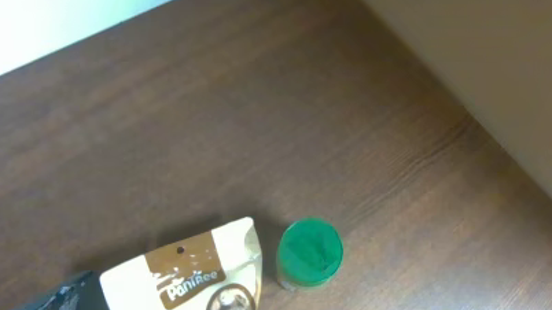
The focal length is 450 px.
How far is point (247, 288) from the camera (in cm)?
47.3
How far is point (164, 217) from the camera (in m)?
0.517
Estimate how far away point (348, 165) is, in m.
0.591
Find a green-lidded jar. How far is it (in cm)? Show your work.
Location: (311, 244)
Edge pixels: (310, 218), (310, 287)
Apparent size = 287 − 218 = 69 px
Physical size ≈ 6.7 cm
Distance = focal length × physical size ÷ apparent size = 450 × 6.7 ÷ 69 = 43.7 cm
